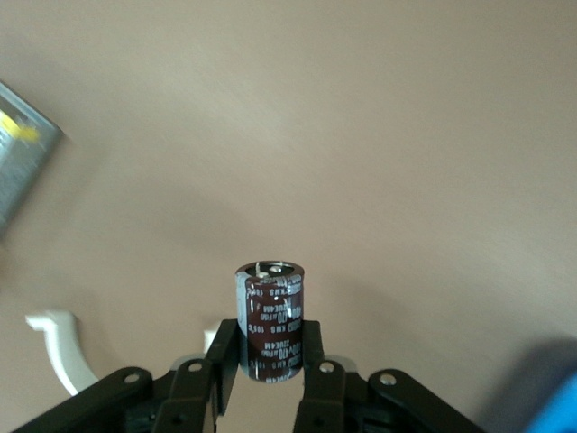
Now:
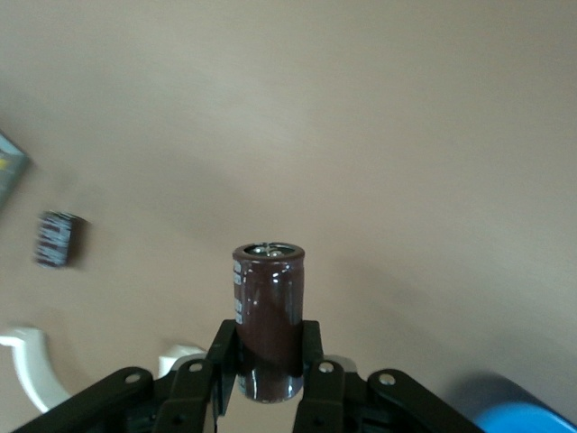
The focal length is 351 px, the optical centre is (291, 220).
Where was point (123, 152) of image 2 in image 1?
[160, 120]
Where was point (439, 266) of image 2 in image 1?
[499, 223]
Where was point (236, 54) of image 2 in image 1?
[277, 14]
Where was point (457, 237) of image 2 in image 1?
[517, 191]
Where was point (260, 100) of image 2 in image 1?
[303, 59]
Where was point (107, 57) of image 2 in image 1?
[143, 24]
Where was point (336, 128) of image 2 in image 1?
[384, 84]
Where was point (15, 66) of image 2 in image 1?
[48, 39]
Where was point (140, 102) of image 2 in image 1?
[177, 68]
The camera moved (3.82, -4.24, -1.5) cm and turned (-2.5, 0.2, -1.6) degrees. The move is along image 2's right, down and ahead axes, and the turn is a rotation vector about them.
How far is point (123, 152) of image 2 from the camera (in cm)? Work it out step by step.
Same point in image 1: (160, 120)
Lens distortion: small
Corrected for the turn = (160, 120) rotated by (2.5, -0.2, 1.6) degrees = (160, 99)
Shift in y = 99 − 152 = -53 px
Pixels from centre = 99 − 220 = -121 px
Depth = (focal length × move down − pixels from centre × move ahead) ÷ shift = (351 × (-4.24) − (-121) × (-1.5)) ÷ (-53) = (-1488.24 − 181.5) ÷ (-53) = -1669.74 ÷ (-53) = 31.5 cm
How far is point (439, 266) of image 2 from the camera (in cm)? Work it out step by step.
Same point in image 1: (499, 223)
Lens distortion: small
Corrected for the turn = (499, 223) rotated by (2.5, -0.2, 1.6) degrees = (497, 213)
Shift in x = 497 − 439 = 58 px
Pixels from centre = 497 − 291 = 206 px
Depth = (focal length × move right − pixels from centre × move ahead) ÷ shift = (351 × 3.82 − 206 × (-1.5)) ÷ 58 = (1340.82 − (-309)) ÷ 58 = 1649.82 ÷ 58 = 28.4 cm
